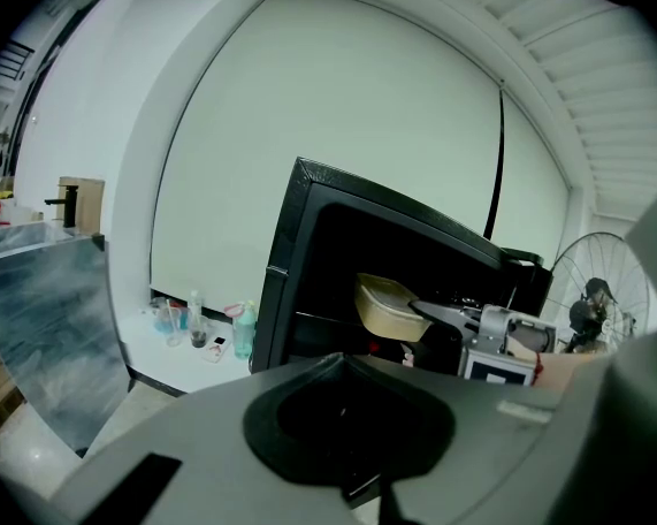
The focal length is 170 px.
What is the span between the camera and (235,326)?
65.8 centimetres

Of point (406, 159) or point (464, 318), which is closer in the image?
point (464, 318)

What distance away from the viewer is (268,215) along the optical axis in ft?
2.24

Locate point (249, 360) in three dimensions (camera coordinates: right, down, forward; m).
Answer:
(-0.355, 0.431, 0.668)

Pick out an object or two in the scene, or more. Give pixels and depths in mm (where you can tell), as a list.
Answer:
- container (387, 309): 227 mm
- fridge (345, 229)

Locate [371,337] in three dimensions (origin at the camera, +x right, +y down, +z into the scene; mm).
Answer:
(110, 197, 421)

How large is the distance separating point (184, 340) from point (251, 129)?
38.44 inches

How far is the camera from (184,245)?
2.214ft

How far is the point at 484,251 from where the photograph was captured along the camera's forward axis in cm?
18.9

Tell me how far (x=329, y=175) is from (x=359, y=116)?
753mm

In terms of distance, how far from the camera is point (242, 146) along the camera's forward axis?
0.62m

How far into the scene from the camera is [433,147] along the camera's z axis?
68.6 centimetres

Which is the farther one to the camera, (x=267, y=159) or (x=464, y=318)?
(x=267, y=159)

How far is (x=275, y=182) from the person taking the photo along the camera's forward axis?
2.169 feet

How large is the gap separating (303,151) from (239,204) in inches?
13.28

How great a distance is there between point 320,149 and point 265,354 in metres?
0.74

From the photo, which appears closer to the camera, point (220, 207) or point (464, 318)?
point (464, 318)

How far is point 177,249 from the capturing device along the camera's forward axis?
2.214 feet
